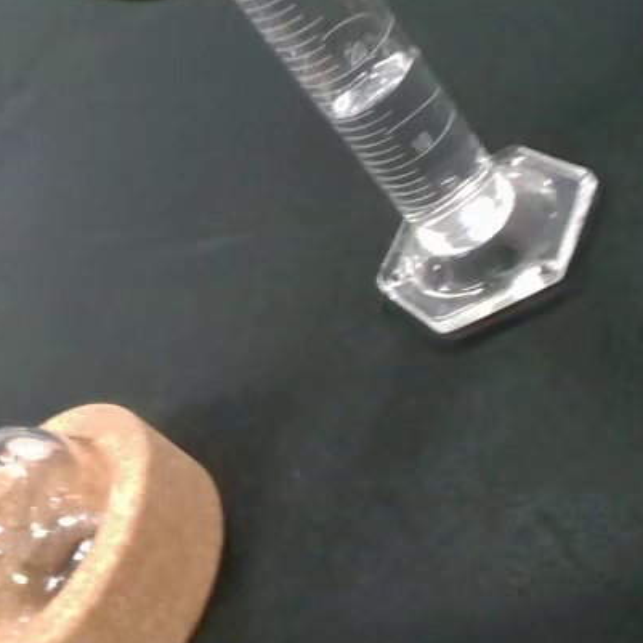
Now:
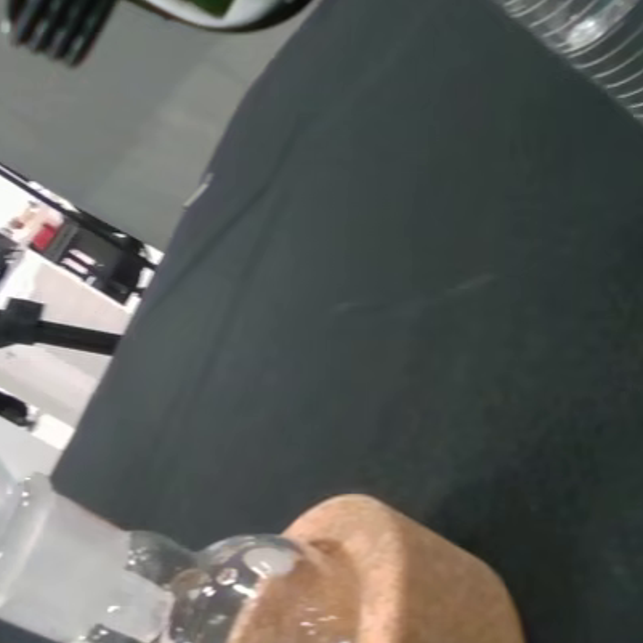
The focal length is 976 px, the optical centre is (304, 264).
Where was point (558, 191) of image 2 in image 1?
[291, 184]
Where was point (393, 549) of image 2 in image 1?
[142, 446]
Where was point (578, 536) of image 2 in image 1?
[270, 450]
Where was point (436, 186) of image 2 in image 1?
[186, 149]
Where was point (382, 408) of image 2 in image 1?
[117, 334]
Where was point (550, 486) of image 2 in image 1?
[255, 413]
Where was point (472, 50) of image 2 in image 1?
[230, 31]
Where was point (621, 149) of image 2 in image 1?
[343, 164]
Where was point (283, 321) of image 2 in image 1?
[18, 238]
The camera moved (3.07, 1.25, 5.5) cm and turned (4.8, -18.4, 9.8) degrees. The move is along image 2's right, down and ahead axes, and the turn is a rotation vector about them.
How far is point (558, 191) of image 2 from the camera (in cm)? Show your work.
In image 1: (291, 184)
Lens distortion: small
Corrected for the turn = (291, 184) rotated by (-4.8, 18.4, -9.8) degrees = (605, 240)
Disparity in y = 240 − 191 = 49 px
Pixels from centre = 240 − 264 = -24 px
Depth = (focal length × move down − pixels from centre × move ahead) ÷ disparity = (976 × 1.25 − (-24) × 5.5) ÷ 49 = (1220 − (-132)) ÷ 49 = 1352 ÷ 49 = 27.6 cm
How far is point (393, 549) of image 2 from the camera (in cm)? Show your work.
In image 1: (142, 446)
Lens distortion: small
Corrected for the turn = (142, 446) rotated by (-4.8, 18.4, -9.8) degrees = (498, 532)
Disparity in x = 498 − 393 = 105 px
Pixels from centre = 498 − 304 = 194 px
Depth = (focal length × move right − pixels from centre × move ahead) ÷ disparity = (976 × 3.07 − 194 × 5.5) ÷ 105 = (2996.32 − 1067) ÷ 105 = 1929.32 ÷ 105 = 18.4 cm
